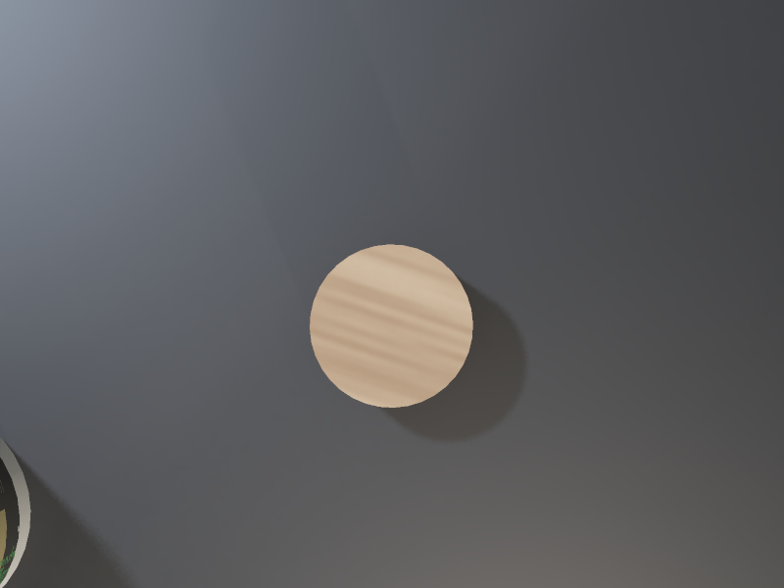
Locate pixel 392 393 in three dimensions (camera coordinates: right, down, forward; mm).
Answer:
(0, 24, 456)

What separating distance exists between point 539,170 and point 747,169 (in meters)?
0.055

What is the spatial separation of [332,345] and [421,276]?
0.027 metres

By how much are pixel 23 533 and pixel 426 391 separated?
116 millimetres

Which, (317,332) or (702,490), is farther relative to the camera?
(702,490)

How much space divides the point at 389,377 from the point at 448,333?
0.059ft

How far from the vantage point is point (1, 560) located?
463 millimetres

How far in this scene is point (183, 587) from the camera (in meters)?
0.496

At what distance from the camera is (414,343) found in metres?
0.455

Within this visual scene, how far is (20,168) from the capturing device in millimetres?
495

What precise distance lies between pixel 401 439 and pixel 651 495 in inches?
2.66

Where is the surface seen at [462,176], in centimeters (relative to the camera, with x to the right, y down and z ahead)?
(1.8, -3.1, 49.5)

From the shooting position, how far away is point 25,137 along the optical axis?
0.495 m

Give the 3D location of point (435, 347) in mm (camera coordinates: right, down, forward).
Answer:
(11, 13, 455)

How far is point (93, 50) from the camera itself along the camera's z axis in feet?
1.623

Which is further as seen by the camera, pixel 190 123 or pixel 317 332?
pixel 190 123

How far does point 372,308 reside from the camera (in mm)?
455

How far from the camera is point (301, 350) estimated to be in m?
0.496

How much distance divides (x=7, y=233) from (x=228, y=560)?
0.104 metres

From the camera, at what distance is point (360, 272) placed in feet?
1.494
